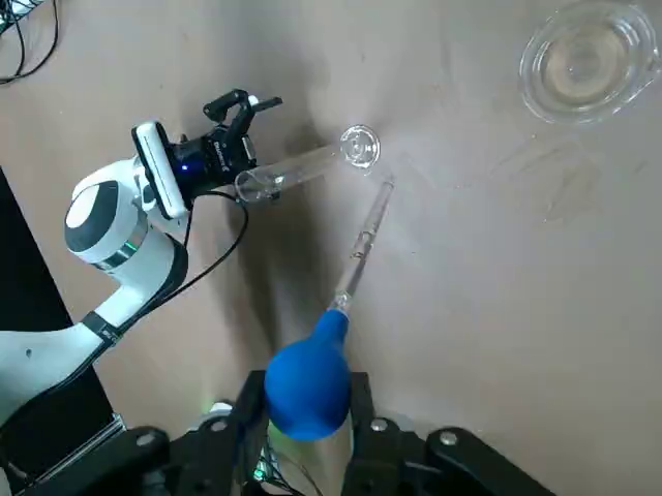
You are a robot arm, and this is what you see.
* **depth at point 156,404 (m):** 1.204
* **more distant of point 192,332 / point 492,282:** point 192,332
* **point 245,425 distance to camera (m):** 0.113
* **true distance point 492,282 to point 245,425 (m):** 0.490
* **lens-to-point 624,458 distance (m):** 0.536
